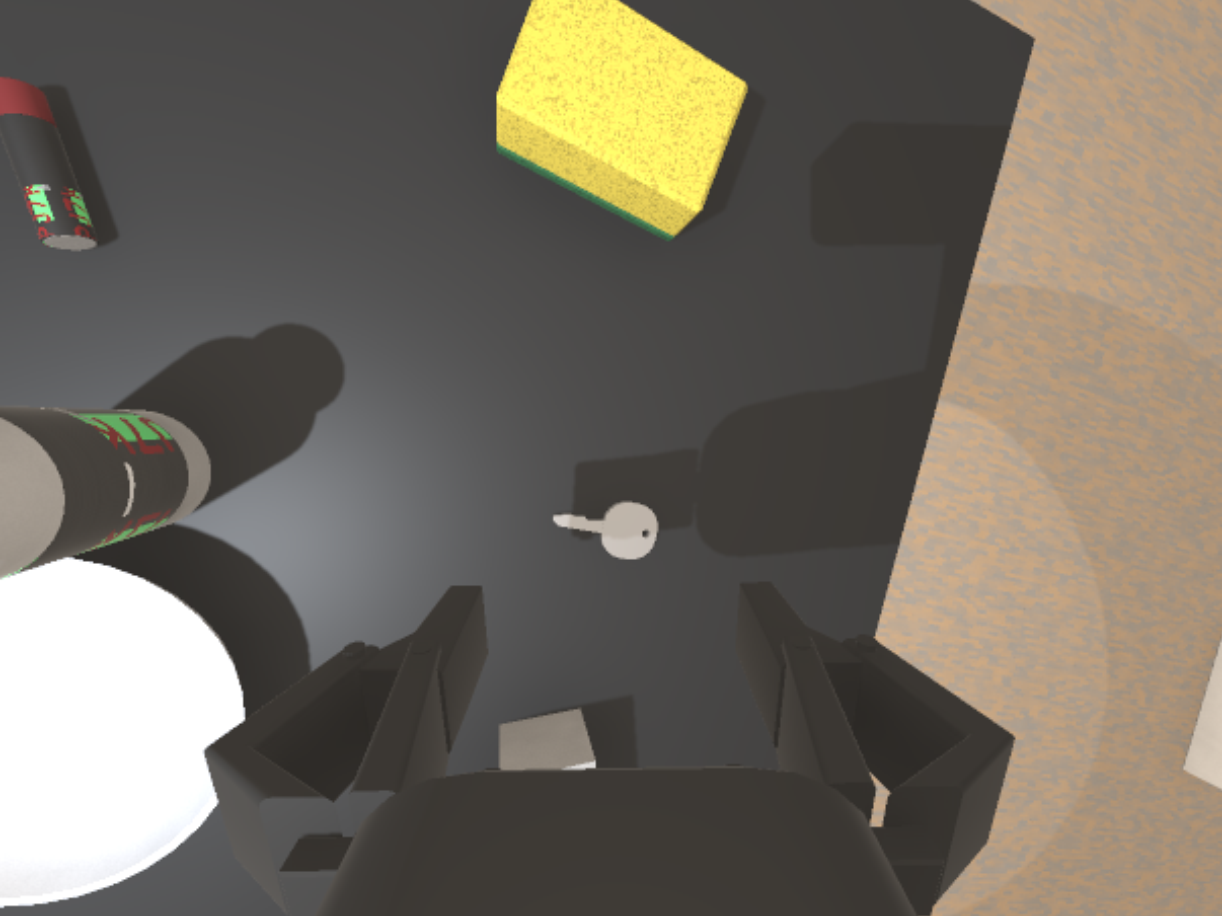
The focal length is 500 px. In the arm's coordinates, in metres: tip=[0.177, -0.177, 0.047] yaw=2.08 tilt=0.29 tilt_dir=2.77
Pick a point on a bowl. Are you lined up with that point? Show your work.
Bowl: pixel (86, 730)
Where the gripper would land: (568, 544)
Gap right in the picture ≈ -0.189 m
Gap up in the picture ≈ -0.059 m
Picture right, in the arm's axes = (cos(yaw), sin(yaw)) = (cos(2.08), sin(2.08)) = (-0.487, 0.873)
Picture up, in the arm's axes = (-sin(yaw), cos(yaw)) = (-0.873, -0.487)
Move = gap right × picture right + gap up × picture up = -0.189 × (-0.487, 0.873) + (-0.059) × (-0.873, -0.487) = (0.144, -0.136) m
New position = tip + move = (0.177, -0.177) + (0.144, -0.136) = (0.321, -0.313) m
Distance to move = √(0.144² + (-0.136)²) = 0.198 m
Lined up (within 0.02 m)? 0.198 ≥ 0.02, so no
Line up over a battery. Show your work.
Battery: pixel (39, 163)
Where the gripper would land: (568, 544)
Gap right in the picture ≈ -0.176 m
Gap up in the picture ≈ 0.145 m
Picture right, in the arm's axes = (cos(yaw), sin(yaw)) = (cos(2.08), sin(2.08)) = (-0.487, 0.873)
Picture up, in the arm's axes = (-sin(yaw), cos(yaw)) = (-0.873, -0.487)
Move = gap right × picture right + gap up × picture up = -0.176 × (-0.487, 0.873) + 0.145 × (-0.873, -0.487) = (-0.041, -0.224) m
New position = tip + move = (0.177, -0.177) + (-0.041, -0.224) = (0.136, -0.401) m
Distance to move = √((-0.041)² + (-0.224)²) = 0.228 m
Lined up already (within 0.02 m)? 0.228 ≥ 0.02, so no
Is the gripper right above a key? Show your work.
Key: pixel (619, 527)
Where the gripper would land: (568, 544)
Gap right in the picture ≈ 0.024 m
Gap up in the picture ≈ 0.007 m
Picture right, in the arm's axes = (cos(yaw), sin(yaw)) = (cos(2.08), sin(2.08)) = (-0.487, 0.873)
Picture up, in the arm's axes = (-sin(yaw), cos(yaw)) = (-0.873, -0.487)
Move = gap right × picture right + gap up × picture up = 0.024 × (-0.487, 0.873) + 0.007 × (-0.873, -0.487) = (-0.018, 0.018) m
New position = tip + move = (0.177, -0.177) + (-0.018, 0.018) = (0.159, -0.159) m
Distance to move = √((-0.018)² + 0.018²) = 0.025 m
Lined up (within 0.02 m)? 0.025 ≥ 0.02, so no
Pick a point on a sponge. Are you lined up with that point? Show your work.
Sponge: pixel (615, 108)
Where the gripper would land: (568, 544)
Gap right in the picture ≈ 0.015 m
Gap up in the picture ≈ 0.175 m
Picture right, in the arm's axes = (cos(yaw), sin(yaw)) = (cos(2.08), sin(2.08)) = (-0.487, 0.873)
Picture up, in the arm's axes = (-sin(yaw), cos(yaw)) = (-0.873, -0.487)
Move = gap right × picture right + gap up × picture up = 0.015 × (-0.487, 0.873) + 0.175 × (-0.873, -0.487) = (-0.160, -0.072) m
New position = tip + move = (0.177, -0.177) + (-0.160, -0.072) = (0.017, -0.249) m
Distance to move = √((-0.160)² + (-0.072)²) = 0.175 m
Lined up (within 0.02 m)? 0.175 ≥ 0.02, so no
